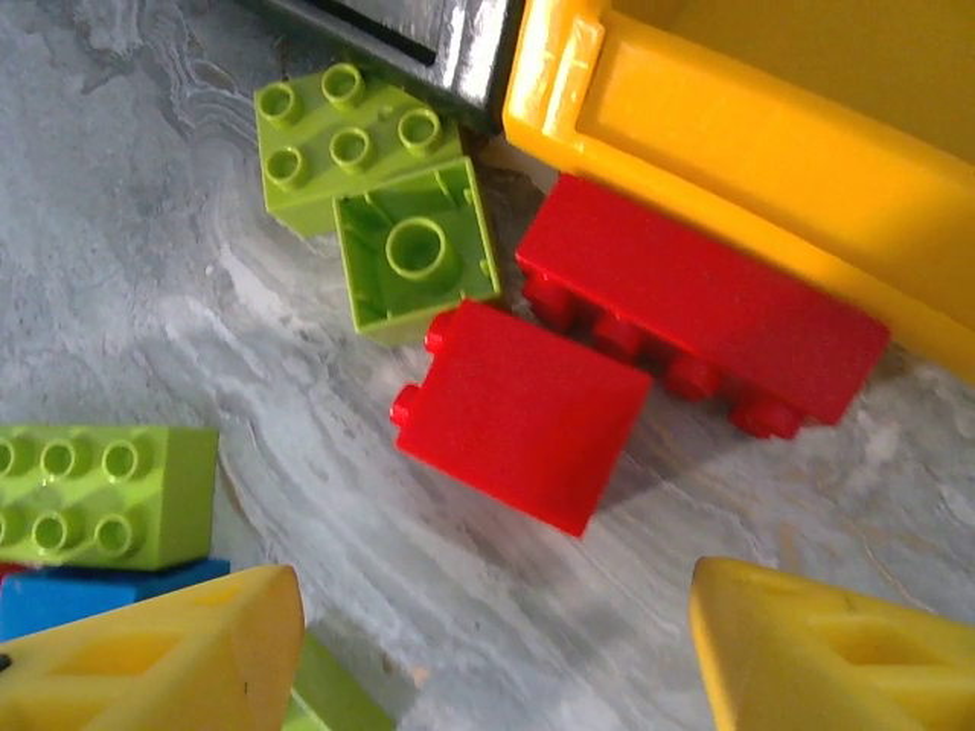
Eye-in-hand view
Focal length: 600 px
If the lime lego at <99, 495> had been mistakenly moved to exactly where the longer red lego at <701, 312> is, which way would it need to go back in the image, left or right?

left

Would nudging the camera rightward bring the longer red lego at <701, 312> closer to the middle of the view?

yes

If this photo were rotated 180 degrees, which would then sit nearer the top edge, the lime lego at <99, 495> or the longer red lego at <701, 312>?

the lime lego

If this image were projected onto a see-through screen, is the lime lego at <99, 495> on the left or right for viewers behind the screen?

right

